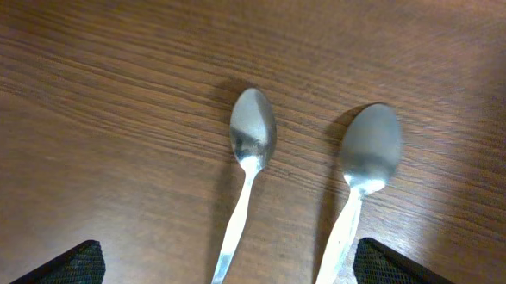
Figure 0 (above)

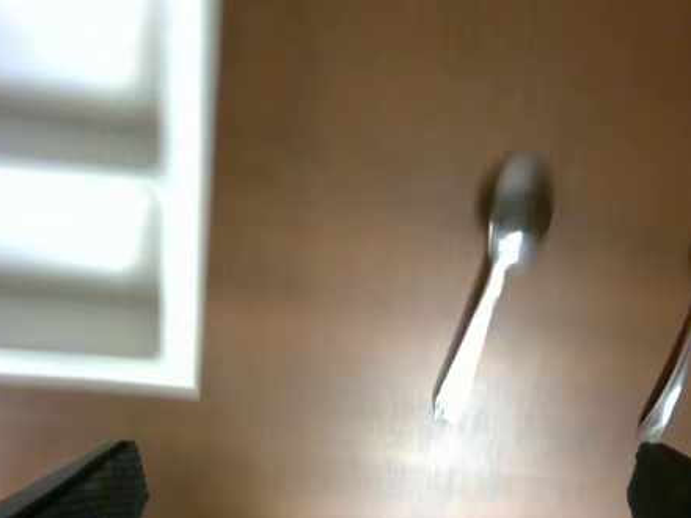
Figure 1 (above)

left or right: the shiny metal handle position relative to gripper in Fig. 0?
right
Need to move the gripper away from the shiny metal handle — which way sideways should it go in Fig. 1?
left
